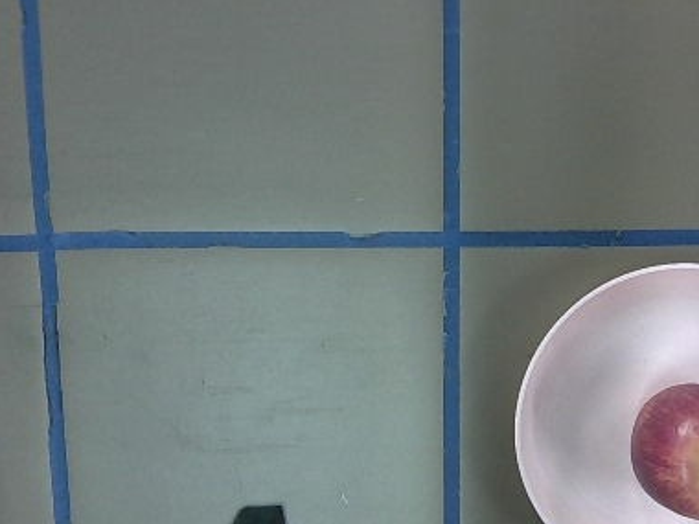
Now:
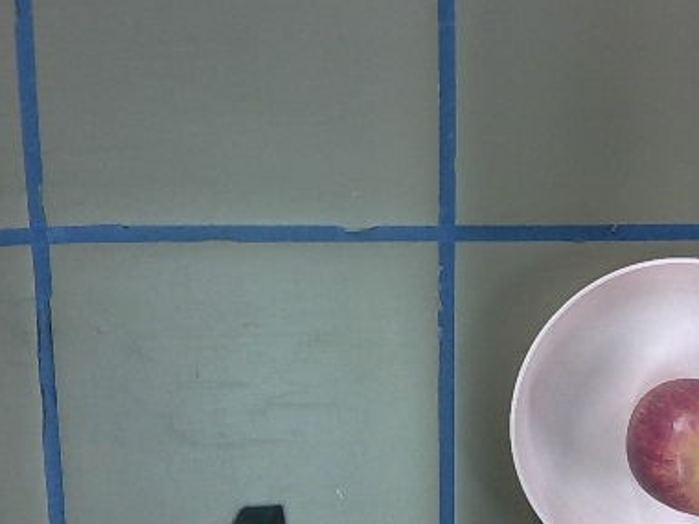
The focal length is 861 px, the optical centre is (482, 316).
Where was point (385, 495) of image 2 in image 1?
[390, 500]
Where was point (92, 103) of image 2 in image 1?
[98, 110]
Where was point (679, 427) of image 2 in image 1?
[684, 432]
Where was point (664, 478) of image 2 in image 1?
[669, 484]
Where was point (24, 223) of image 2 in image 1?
[31, 229]
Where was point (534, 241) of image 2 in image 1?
[538, 247]
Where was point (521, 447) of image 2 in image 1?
[525, 452]
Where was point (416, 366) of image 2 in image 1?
[421, 371]
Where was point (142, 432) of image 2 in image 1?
[148, 438]
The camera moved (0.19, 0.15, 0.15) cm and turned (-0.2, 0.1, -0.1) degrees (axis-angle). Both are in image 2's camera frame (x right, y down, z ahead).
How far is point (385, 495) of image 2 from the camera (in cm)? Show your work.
Same point in image 1: (390, 500)
Lens distortion: small
Without the rotation = (390, 500) rotated by (0.2, -0.1, 0.1) degrees = (388, 497)
Shift in x = 388 − 385 = 3 px, too small to triangulate
Depth by eye ≈ 53.3 cm
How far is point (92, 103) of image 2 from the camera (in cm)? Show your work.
Same point in image 1: (98, 110)
Lens distortion: small
Without the rotation = (98, 110) rotated by (0.2, -0.1, 0.1) degrees = (96, 106)
Shift in x = 96 − 92 = 4 px, too small to triangulate
Depth by eye ≈ 49.1 cm
